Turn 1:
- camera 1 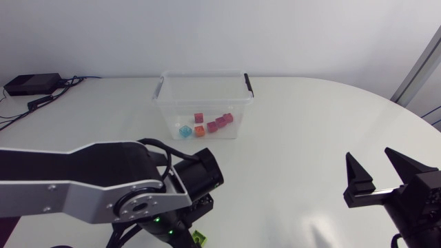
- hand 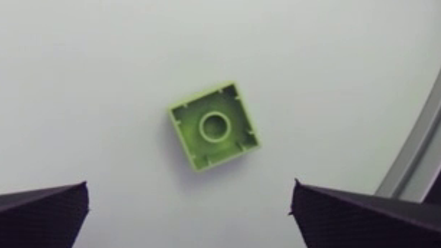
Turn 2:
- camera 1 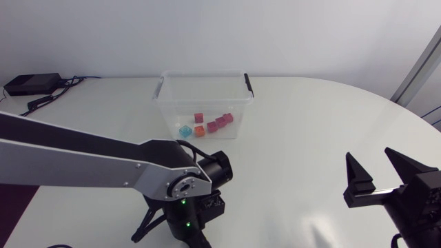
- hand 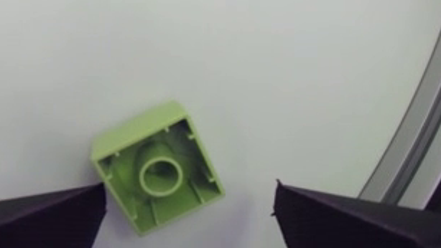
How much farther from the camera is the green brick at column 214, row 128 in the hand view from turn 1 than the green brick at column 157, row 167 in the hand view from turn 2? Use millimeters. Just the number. 41
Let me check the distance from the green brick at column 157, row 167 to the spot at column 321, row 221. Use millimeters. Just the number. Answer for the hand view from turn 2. 54
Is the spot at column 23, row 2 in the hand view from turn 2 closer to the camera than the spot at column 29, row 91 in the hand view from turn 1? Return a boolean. true
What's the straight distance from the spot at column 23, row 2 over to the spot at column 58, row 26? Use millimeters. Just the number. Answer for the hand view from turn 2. 15
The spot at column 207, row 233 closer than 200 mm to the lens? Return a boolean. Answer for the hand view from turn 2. true
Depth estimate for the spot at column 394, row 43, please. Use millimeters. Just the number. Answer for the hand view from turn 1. 163
